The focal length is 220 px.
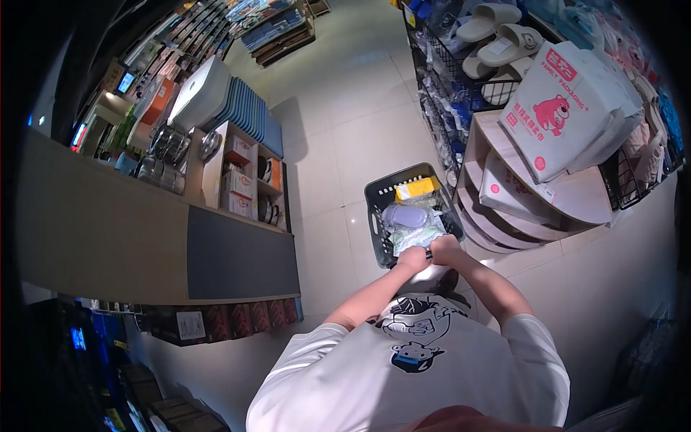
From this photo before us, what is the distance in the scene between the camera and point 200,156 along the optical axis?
1.243m

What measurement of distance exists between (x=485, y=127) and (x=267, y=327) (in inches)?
60.01

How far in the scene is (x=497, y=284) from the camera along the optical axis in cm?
38.8

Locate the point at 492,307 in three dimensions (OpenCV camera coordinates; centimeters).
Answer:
(30.0, 19.0, 38.2)

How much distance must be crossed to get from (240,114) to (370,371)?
1.835 m

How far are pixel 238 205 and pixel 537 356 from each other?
5.135ft

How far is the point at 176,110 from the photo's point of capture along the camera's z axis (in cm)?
116.4

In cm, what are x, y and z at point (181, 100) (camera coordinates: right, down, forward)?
(-142.1, -98.8, 120.3)

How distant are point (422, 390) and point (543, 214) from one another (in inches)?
28.66

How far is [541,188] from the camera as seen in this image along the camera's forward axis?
0.401 metres

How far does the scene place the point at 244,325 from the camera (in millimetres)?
1064

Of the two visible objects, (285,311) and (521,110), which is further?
(285,311)

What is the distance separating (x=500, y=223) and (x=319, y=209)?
1330mm

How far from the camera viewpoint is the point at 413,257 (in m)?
0.600

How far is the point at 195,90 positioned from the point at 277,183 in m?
1.064

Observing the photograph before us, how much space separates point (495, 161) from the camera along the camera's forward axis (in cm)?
62.7

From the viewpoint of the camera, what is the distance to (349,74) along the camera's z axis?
2048 millimetres

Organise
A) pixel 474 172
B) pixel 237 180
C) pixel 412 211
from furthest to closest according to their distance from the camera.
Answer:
pixel 237 180
pixel 412 211
pixel 474 172

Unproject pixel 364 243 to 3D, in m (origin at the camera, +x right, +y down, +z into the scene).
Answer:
(0.082, 0.170, 1.607)

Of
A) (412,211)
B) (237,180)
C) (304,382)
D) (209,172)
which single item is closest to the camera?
(304,382)

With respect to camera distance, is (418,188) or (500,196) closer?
(500,196)

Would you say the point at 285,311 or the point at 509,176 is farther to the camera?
the point at 285,311

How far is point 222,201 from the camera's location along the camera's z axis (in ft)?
4.104
